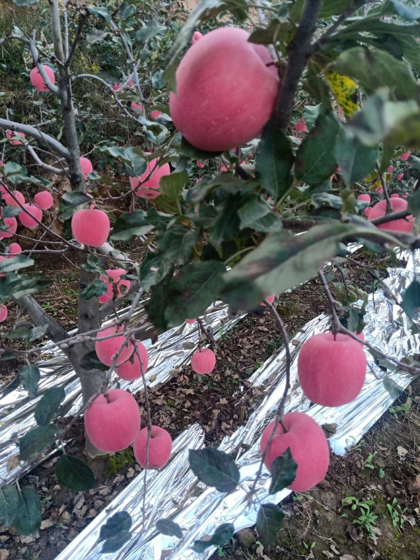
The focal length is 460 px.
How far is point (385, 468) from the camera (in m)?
1.272
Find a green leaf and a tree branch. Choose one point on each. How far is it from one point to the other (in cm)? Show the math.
Green leaf: pixel (274, 161), depth ~ 34.8 cm
Tree branch: pixel (42, 319), depth ~ 97.2 cm
Offset across the image ~ 43.6 cm
Depth offset = 97.2 - 34.8 = 62.4 cm
Straight-line distance = sqrt(offset across the image**2 + depth offset**2) = sqrt(43.6**2 + 62.4**2) = 76.1 cm
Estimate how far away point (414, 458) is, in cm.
130.4
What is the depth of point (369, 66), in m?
0.290
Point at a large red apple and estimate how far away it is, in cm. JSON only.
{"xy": [224, 90], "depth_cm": 31.9}
